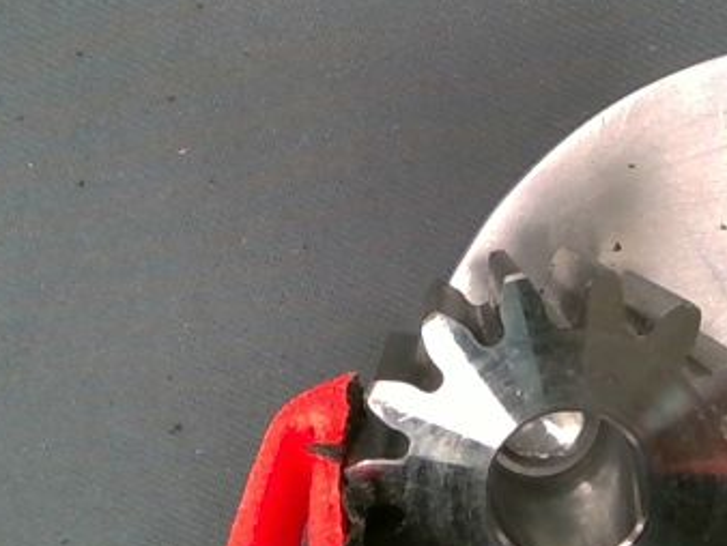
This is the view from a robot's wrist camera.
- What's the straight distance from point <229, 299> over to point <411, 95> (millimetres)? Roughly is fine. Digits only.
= 44
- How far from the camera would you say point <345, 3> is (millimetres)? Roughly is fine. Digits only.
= 133
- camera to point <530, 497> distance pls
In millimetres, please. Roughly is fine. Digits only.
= 80
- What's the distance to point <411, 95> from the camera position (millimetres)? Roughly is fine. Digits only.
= 134
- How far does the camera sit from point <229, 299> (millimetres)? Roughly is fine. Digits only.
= 140
